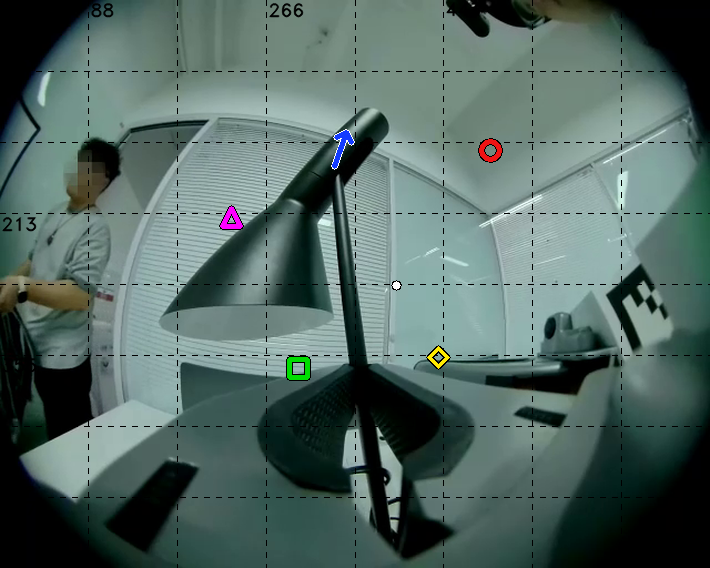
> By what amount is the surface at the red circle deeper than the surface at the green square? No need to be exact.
29 inches
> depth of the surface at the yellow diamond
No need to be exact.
33 inches
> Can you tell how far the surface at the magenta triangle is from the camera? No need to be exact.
24 inches
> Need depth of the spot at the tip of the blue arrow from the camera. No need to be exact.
5 inches
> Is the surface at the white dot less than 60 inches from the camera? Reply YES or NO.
YES
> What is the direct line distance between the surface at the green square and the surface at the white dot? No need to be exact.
23 inches
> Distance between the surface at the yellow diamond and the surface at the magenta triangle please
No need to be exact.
49 inches
